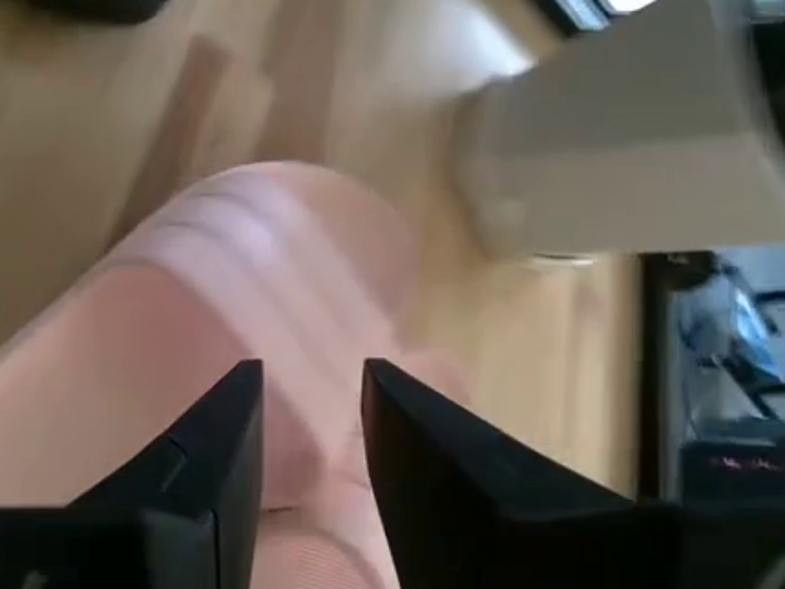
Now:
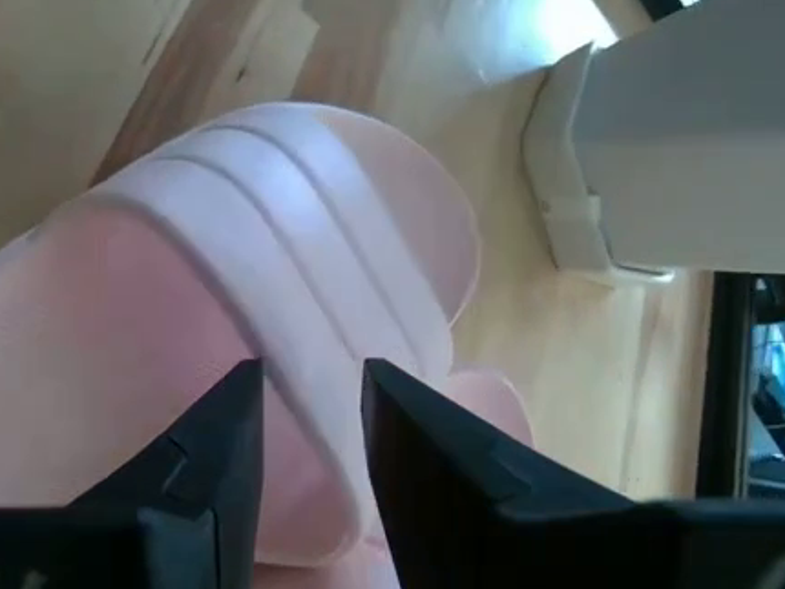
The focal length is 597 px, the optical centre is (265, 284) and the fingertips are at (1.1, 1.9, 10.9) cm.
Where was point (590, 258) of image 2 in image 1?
[520, 250]
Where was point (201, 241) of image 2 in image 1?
[198, 283]
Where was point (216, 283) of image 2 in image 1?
[212, 312]
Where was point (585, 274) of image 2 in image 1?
[517, 264]
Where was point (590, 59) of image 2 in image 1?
[505, 88]
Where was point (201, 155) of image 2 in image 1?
[191, 220]
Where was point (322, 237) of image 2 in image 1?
[286, 270]
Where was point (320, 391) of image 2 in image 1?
[301, 391]
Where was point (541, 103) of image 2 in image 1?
[465, 126]
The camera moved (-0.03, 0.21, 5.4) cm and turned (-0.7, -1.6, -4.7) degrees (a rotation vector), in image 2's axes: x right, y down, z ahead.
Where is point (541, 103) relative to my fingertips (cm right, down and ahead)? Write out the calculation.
In image 1: (465, 126)
Lens distortion: small
With the camera's turn undone = (465, 126) rotated by (0.7, 1.6, 4.7) degrees = (497, 134)
Shift in x = 497 - 541 = -44 px
Pixels from centre = 497 - 265 = 232 px
Depth = (focal length · move right - pixels from centre · move ahead) / shift = (597 · (-0.03) - 232 · 5.4) / (-44) = (-17.91 - 1252.8) / (-44) = -1270.71 / (-44) = 28.9 cm
Right of the camera ≈ 13.5 cm
Down from the camera ≈ -8.9 cm
Offset = (right, down, depth) - fingertips = (13.5, -8.9, 28.9) - (1.1, 1.9, 10.9) = (12.4, -10.8, 18.0) cm
Between the fingers? no
